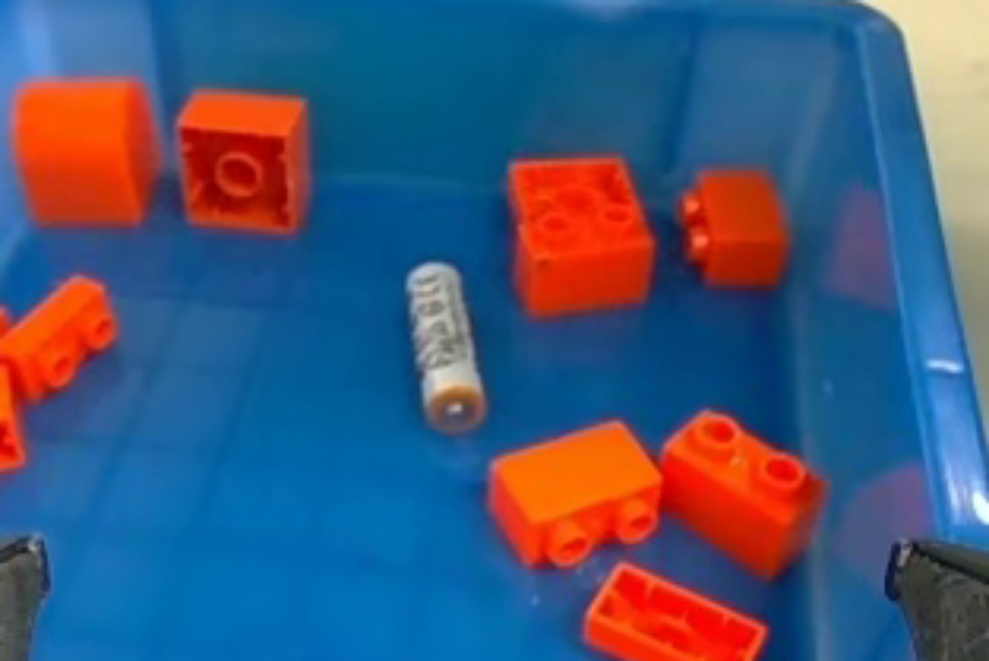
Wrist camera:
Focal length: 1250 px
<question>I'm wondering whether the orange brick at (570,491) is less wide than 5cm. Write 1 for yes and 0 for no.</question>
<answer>1</answer>
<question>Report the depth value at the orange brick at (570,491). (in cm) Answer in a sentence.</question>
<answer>The orange brick at (570,491) sits about 24.6cm away.</answer>
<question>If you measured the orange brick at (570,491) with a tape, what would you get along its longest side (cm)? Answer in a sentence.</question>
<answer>It's about 3.2cm long.</answer>
